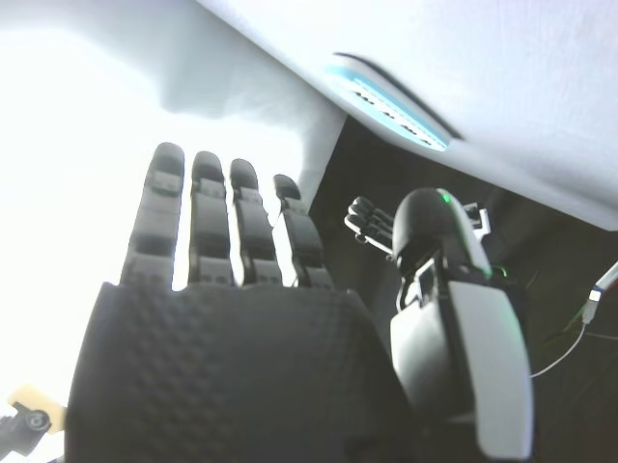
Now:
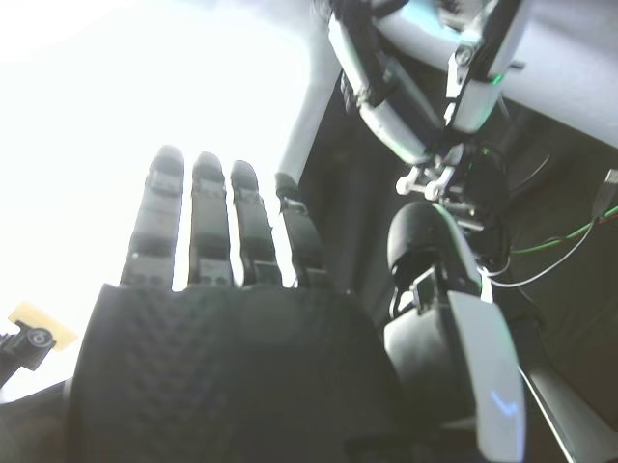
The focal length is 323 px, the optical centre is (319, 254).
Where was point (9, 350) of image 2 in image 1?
[4, 434]
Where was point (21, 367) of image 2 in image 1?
[13, 452]
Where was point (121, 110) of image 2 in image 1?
[131, 196]
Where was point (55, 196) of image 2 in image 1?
[60, 274]
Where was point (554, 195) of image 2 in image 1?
[531, 263]
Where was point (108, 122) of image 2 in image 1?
[119, 207]
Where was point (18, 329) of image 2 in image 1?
[16, 411]
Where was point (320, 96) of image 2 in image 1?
[310, 180]
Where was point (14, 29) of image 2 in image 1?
[46, 132]
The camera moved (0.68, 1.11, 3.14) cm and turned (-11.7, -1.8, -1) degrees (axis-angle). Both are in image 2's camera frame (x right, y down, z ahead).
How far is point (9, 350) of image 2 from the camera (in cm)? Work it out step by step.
In image 1: (4, 434)
Lens distortion: too large to triangulate
Estimated depth: about 31.3 cm
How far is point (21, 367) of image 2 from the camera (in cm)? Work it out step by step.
In image 1: (13, 452)
Lens distortion: too large to triangulate
Estimated depth: about 32.0 cm
